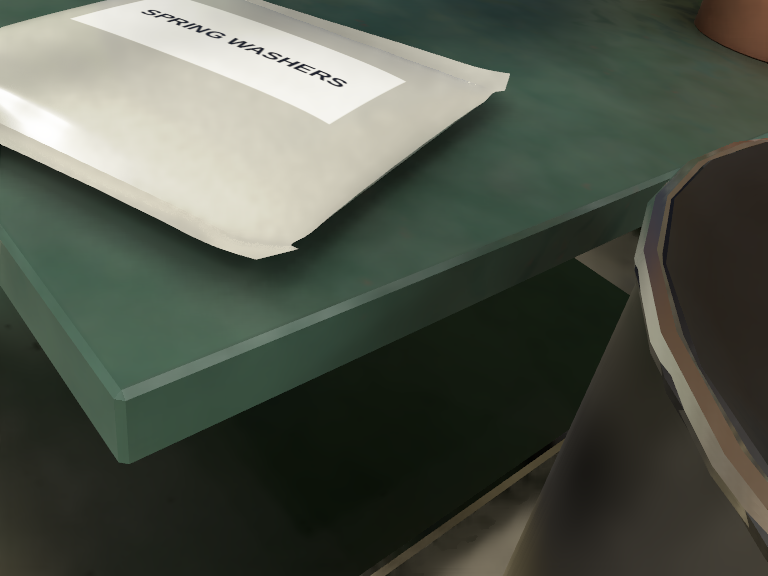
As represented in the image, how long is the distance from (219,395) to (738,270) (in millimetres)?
140

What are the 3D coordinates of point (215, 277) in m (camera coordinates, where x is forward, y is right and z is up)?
(0.216, -0.050, 0.003)

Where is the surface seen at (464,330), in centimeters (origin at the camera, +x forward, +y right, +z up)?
(45.5, 5.0, -2.6)

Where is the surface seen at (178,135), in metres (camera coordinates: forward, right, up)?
(0.241, -0.068, 0.050)

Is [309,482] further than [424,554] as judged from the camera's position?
No

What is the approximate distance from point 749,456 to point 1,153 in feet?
0.789

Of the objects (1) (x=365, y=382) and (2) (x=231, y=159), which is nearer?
(2) (x=231, y=159)

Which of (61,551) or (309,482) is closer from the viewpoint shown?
(61,551)

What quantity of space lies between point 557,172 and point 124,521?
0.238 m

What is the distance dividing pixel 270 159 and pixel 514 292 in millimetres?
290

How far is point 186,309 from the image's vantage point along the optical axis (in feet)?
0.666

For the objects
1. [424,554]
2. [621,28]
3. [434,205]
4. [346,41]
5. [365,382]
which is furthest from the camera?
[621,28]

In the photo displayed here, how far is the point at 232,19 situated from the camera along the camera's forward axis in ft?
1.068

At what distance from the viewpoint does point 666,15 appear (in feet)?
1.812

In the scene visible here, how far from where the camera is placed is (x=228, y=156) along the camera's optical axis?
0.236 m

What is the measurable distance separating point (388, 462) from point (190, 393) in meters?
0.190

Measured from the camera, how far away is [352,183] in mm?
246

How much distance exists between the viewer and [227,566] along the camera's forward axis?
1.004 ft

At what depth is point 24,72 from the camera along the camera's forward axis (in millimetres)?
259

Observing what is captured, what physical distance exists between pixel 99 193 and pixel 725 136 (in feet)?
1.002

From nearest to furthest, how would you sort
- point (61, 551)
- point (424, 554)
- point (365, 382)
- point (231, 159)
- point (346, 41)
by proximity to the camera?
point (231, 159), point (61, 551), point (346, 41), point (365, 382), point (424, 554)

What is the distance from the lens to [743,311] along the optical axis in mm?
172

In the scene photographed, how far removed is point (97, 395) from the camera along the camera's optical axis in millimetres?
187
